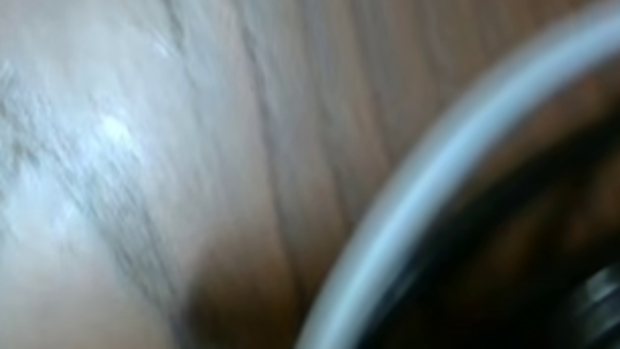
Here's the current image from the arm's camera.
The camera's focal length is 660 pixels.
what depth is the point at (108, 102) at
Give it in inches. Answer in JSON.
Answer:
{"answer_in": 4.3}
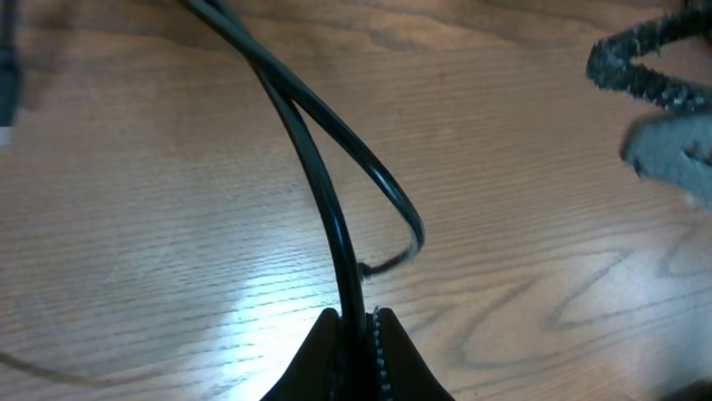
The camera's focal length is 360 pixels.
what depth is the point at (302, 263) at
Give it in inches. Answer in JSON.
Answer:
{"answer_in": 9.0}
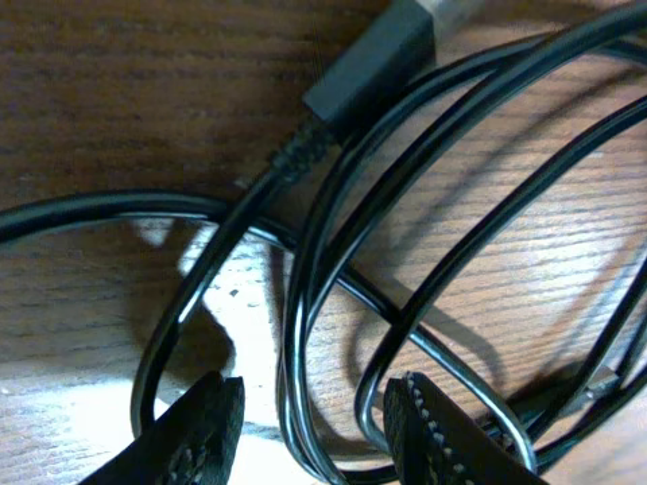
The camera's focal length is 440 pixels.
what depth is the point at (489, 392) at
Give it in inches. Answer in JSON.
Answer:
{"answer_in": 4.8}
